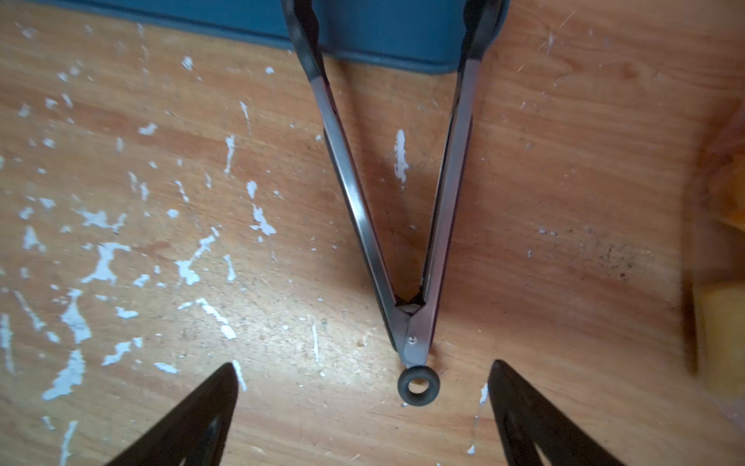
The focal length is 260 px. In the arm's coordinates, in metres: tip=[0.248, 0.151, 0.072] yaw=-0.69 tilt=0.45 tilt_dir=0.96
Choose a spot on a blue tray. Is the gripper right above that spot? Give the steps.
Blue tray: pixel (402, 34)
Spot straight below the gripper: (369, 315)
Gap right in the picture: about 0.017 m
Gap up in the picture: about 0.153 m
Picture right, in the arm's axes = (cos(yaw), sin(yaw)) = (cos(-0.69), sin(-0.69)) = (0.771, -0.637)
Picture up, in the arm's axes = (-sin(yaw), cos(yaw)) = (0.637, 0.771)
Move = gap right * picture right + gap up * picture up = 0.017 * (0.771, -0.637) + 0.153 * (0.637, 0.771) = (0.111, 0.107) m
Goal = tip + move = (0.248, 0.151) + (0.111, 0.107) = (0.359, 0.258) m
Length of the move = sqrt(0.111^2 + 0.107^2) = 0.154 m
Lined up (within 0.02 m)? 0.154 >= 0.02, so no
